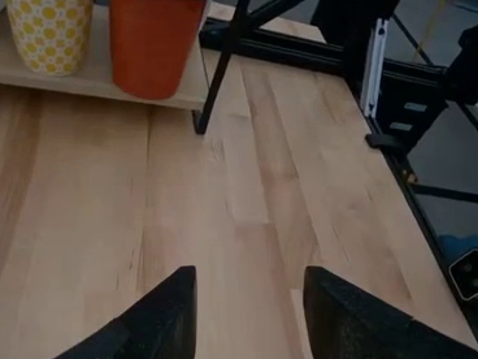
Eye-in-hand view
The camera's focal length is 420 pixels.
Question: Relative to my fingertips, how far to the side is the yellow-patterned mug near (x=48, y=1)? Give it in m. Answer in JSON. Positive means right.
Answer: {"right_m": -0.169}

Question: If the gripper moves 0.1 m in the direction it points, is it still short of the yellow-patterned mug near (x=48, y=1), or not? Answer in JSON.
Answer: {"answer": true}

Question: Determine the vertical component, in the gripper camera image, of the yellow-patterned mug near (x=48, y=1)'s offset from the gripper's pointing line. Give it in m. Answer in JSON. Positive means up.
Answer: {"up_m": 0.110}

